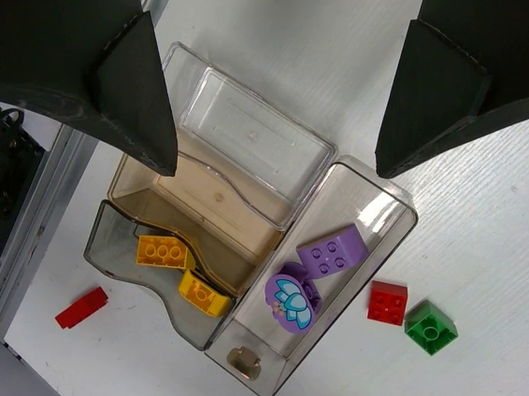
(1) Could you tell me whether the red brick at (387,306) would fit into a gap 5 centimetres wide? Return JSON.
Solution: {"value": true}
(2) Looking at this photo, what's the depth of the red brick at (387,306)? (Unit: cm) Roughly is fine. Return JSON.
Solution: {"value_cm": 33}
